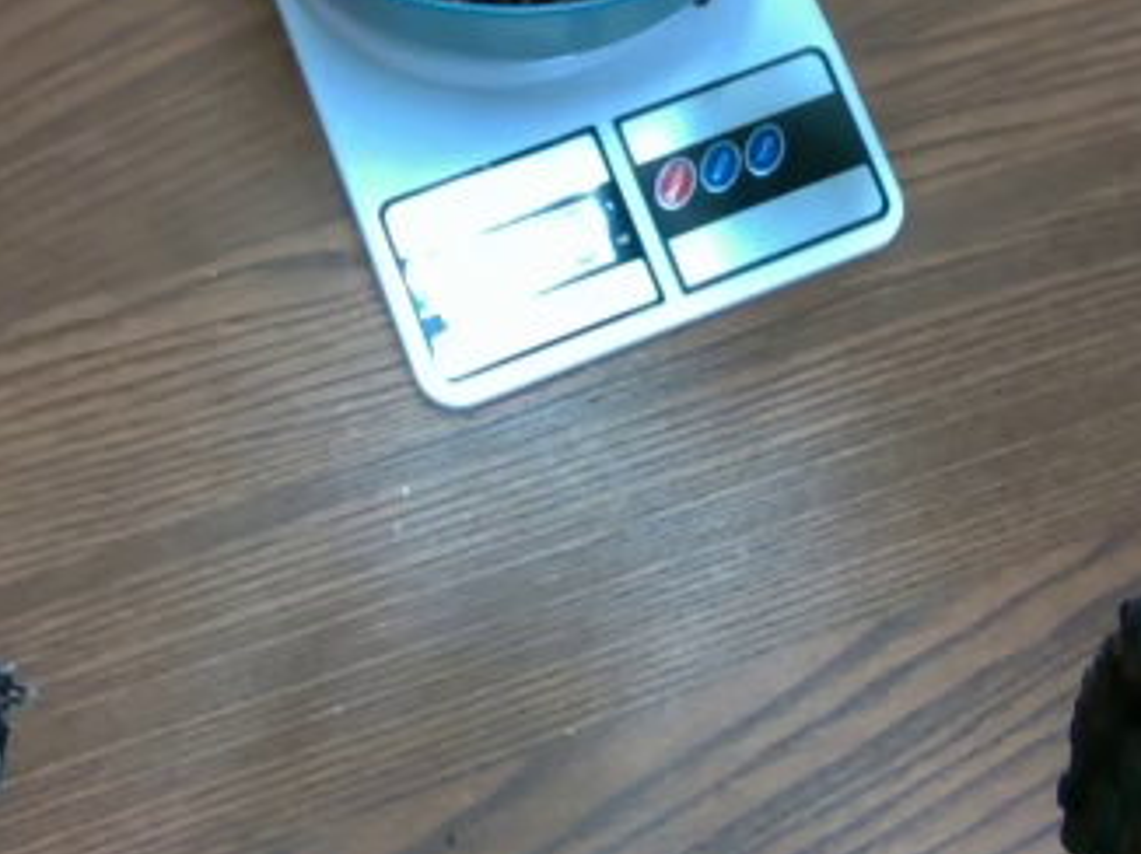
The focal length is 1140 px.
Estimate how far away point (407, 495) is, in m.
0.325
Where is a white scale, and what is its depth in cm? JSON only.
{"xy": [610, 194], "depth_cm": 33.0}
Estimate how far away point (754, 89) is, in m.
0.338
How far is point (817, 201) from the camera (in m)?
0.335
